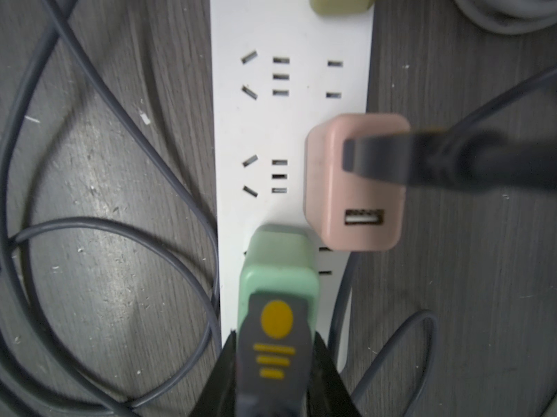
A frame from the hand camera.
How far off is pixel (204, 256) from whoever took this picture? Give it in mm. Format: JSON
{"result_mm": 141}
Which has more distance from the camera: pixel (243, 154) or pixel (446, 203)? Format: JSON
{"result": "pixel (446, 203)"}
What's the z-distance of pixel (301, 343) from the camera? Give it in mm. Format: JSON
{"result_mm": 67}
